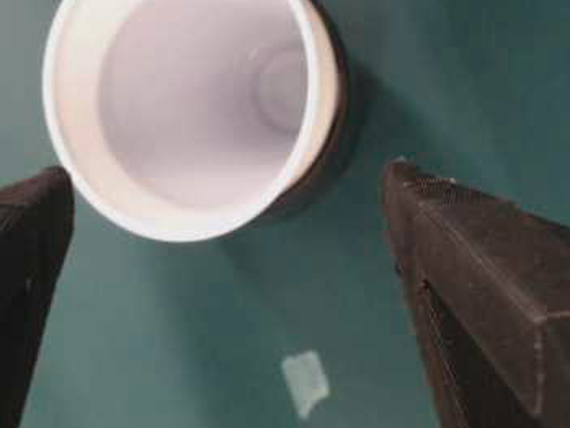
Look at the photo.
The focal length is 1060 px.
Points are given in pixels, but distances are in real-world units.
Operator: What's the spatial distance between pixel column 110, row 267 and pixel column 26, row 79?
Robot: ~0.072 m
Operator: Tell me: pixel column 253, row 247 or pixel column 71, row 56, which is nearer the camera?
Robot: pixel column 71, row 56
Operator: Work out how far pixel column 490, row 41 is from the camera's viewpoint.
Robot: ~0.341 m
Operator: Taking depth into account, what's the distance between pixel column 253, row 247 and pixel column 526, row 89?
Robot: ~0.102 m
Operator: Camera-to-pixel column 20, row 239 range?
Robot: ~0.128 m
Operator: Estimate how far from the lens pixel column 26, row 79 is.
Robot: ~0.365 m
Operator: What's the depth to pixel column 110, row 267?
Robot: ~0.358 m
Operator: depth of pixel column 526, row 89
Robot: ~0.339 m
